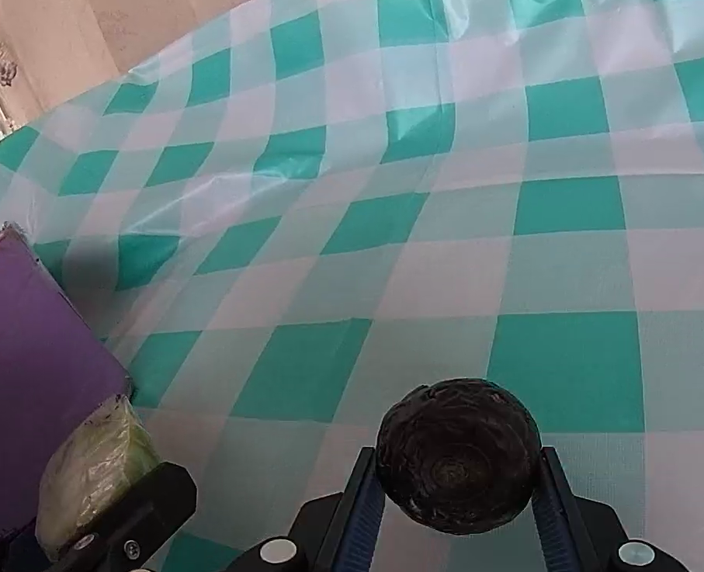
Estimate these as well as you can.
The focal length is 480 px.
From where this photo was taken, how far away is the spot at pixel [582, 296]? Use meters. The depth is 0.179 meters.
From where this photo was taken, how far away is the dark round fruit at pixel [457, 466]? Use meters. The depth is 0.101 meters.
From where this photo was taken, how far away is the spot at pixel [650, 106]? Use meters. The depth is 0.261 meters.
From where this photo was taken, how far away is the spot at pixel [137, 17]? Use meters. The depth is 0.765 meters.
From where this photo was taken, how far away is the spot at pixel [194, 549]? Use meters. The depth is 0.159 meters.
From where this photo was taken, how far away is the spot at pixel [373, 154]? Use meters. The depth is 0.375 meters.
